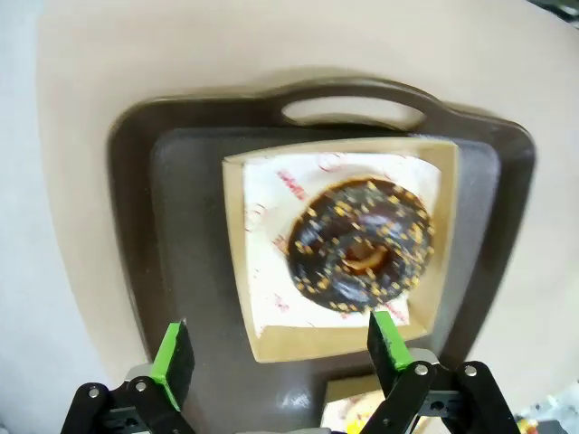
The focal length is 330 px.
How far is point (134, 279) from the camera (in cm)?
19.7
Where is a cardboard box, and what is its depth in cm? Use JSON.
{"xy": [280, 344], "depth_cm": 22.4}
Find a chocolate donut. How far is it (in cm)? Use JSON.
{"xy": [358, 244], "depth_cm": 18.9}
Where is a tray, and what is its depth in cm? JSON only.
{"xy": [172, 228], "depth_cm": 20.9}
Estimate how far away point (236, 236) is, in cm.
19.5
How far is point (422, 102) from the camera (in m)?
0.162
